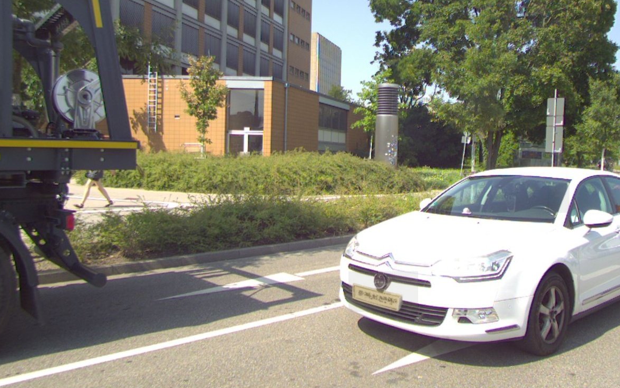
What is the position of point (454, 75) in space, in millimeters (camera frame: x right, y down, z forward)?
(4033, -3181, 14401)

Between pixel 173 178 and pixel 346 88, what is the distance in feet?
193

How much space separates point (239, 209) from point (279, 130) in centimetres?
1798

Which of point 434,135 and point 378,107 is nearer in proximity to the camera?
point 378,107

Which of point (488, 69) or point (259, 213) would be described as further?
point (488, 69)

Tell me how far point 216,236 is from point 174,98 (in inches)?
795

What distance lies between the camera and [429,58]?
119 ft

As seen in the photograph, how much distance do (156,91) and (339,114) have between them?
13.2 metres

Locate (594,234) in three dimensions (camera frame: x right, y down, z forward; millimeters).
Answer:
(2549, 346, 4689)

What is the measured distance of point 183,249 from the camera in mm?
8183

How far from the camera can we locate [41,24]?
237 inches

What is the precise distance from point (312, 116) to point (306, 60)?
34490mm

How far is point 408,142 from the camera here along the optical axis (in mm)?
41208

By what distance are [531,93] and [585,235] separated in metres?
30.0

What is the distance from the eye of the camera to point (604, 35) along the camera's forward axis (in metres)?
31.5

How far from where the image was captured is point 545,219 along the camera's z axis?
4497 millimetres

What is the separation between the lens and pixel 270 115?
85.9ft

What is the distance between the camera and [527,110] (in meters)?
31.8

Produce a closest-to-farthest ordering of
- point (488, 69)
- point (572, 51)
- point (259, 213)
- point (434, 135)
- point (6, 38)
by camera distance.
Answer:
point (6, 38)
point (259, 213)
point (488, 69)
point (572, 51)
point (434, 135)

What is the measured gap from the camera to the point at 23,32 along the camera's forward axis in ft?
19.6

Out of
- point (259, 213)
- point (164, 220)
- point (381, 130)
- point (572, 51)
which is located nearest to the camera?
point (164, 220)

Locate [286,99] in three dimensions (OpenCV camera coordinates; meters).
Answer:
(-1.26, -4.78, 27.39)

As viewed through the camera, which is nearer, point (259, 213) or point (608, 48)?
point (259, 213)
